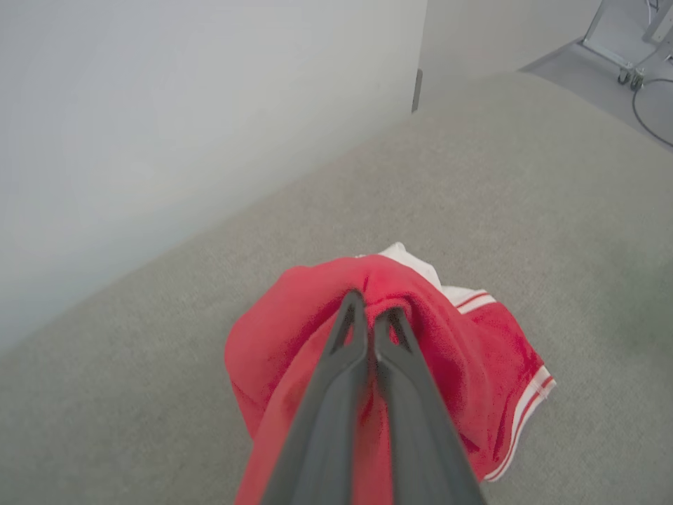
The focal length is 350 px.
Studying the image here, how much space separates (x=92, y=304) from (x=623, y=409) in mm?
508

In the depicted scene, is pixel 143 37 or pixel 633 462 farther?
pixel 143 37

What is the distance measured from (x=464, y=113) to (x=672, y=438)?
459mm

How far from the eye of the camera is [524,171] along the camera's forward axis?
16.48 inches

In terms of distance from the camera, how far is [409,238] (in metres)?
0.364

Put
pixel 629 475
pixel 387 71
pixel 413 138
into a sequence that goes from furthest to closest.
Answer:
pixel 387 71, pixel 413 138, pixel 629 475

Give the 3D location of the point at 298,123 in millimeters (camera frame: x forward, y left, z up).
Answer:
(536, 58, 201)

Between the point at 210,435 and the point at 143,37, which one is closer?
the point at 210,435

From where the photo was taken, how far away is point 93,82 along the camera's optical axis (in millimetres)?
337

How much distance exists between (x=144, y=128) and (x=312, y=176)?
0.191 meters

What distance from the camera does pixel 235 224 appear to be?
15.75 inches

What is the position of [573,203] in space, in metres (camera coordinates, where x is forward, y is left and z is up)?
(0.390, -0.291, 0.061)

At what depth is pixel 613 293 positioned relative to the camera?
330mm

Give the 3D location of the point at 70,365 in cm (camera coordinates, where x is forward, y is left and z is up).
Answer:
(32.1, 23.2, -9.9)

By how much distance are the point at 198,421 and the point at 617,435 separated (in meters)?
0.353

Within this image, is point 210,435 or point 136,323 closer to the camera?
point 210,435

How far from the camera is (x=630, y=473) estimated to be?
258mm

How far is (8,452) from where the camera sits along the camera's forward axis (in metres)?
0.284

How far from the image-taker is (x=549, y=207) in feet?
1.262

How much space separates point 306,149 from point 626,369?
1.712 ft

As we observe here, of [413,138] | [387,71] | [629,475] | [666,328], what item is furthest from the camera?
[387,71]

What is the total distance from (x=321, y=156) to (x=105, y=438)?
0.485 meters

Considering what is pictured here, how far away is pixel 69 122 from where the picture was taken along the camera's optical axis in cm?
34.6
